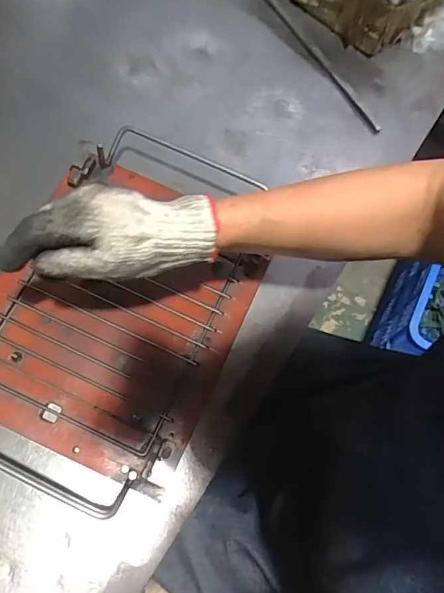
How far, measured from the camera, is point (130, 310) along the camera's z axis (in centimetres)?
44.6

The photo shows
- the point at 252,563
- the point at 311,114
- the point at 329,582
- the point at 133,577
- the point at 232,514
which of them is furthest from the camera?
the point at 311,114

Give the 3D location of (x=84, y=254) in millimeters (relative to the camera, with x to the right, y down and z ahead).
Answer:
(-103, -28, 328)

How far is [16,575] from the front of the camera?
1.125 feet

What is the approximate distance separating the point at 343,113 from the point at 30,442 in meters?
0.533

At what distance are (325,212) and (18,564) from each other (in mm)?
391

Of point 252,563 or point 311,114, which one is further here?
point 311,114

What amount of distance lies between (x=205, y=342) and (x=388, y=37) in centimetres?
47.7

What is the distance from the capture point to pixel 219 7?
668mm

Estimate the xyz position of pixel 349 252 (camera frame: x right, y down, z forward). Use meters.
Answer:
(0.106, -0.033, 0.398)

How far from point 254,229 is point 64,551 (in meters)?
0.320

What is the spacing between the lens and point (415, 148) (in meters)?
0.615

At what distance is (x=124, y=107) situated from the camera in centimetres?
56.6

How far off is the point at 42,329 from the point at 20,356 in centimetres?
3.3

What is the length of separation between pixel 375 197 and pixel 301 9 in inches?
16.42

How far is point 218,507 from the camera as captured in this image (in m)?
0.488

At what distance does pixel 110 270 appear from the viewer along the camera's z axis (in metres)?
0.334

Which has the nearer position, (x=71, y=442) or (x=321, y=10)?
(x=71, y=442)

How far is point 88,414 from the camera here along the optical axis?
1.303ft

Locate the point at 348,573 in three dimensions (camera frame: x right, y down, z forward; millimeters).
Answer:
(77, 171, 261)

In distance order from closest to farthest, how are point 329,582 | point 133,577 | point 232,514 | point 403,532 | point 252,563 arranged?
point 403,532, point 329,582, point 133,577, point 252,563, point 232,514

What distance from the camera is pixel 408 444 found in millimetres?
301

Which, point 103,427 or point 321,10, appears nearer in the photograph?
point 103,427
